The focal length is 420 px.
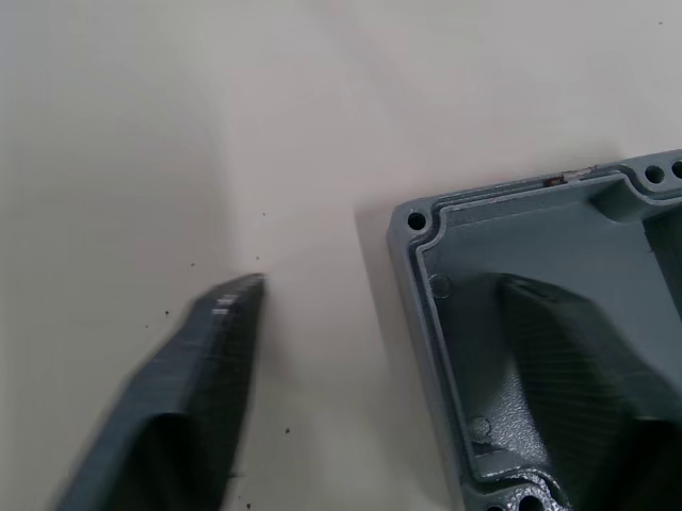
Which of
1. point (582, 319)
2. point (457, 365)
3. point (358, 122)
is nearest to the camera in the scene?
point (582, 319)

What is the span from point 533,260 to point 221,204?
0.08 m

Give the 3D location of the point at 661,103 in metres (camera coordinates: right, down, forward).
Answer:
(0.092, -0.044, 0.119)

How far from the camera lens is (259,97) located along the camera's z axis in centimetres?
11.4

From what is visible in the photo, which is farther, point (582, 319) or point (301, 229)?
point (301, 229)

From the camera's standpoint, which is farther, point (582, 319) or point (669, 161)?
point (669, 161)

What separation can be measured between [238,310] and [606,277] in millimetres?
86

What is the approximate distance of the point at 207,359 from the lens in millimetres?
63

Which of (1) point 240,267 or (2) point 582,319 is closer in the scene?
(2) point 582,319

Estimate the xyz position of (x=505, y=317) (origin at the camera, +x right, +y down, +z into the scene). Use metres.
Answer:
(0.036, 0.014, 0.091)

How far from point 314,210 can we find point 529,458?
2.91 inches

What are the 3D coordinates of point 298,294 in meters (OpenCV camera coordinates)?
(-0.010, 0.010, 0.103)

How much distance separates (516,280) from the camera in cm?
9.1

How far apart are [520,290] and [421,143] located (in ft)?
0.16

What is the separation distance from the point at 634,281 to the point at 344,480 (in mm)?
84

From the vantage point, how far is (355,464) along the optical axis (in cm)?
9.3

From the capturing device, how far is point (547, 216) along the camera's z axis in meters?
0.10

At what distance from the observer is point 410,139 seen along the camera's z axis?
11.4cm

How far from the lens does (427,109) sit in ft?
0.38

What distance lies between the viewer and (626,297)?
0.320ft

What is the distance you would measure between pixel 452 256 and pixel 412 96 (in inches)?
1.98

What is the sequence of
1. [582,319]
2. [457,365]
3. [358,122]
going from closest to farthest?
[582,319], [457,365], [358,122]

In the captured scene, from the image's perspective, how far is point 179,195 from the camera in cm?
10.8
